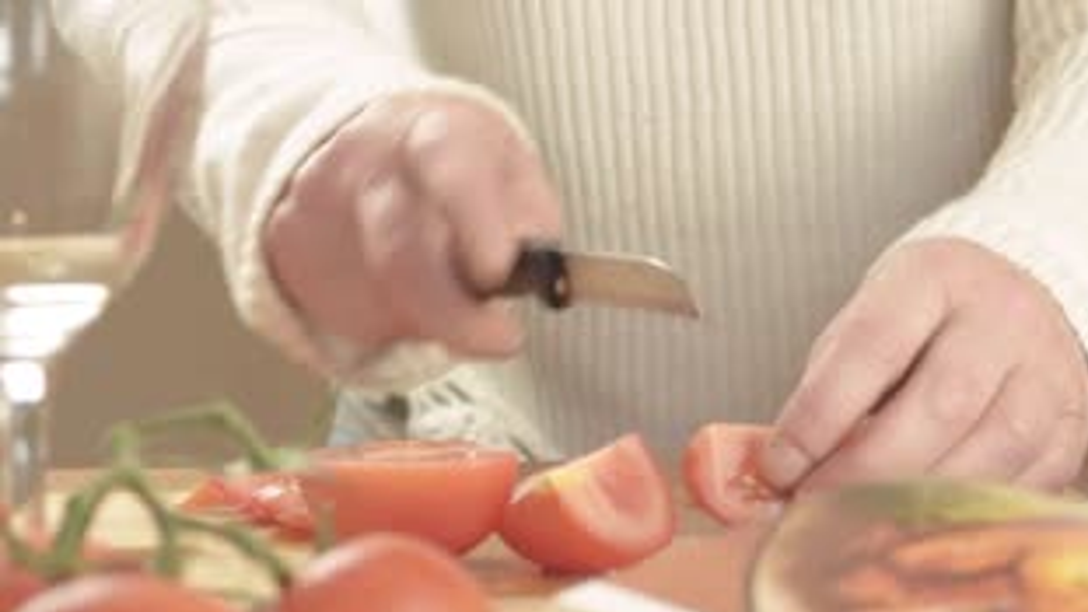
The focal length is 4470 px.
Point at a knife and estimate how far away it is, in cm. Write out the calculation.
Pixel: (599, 281)
Edges: (512, 267), (690, 295)
Size in pixels = √((690 − 512)² + (295 − 267)²) = 180 px
Actual size ≈ 5.8 cm
Depth = focal length × actual size / size in pixels = 4470 × 5.8 / 180 = 144.0 cm
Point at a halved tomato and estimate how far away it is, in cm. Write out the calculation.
Pixel: (411, 491)
Edges: (302, 484), (509, 494)
Size in pixels = √((509 − 302)² + (494 − 484)²) = 207 px
Actual size ≈ 6.4 cm
Depth = focal length × actual size / size in pixels = 4470 × 6.4 / 207 = 138.2 cm
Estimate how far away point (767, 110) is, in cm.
189.2
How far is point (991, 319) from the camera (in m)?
1.49
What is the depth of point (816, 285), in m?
1.92
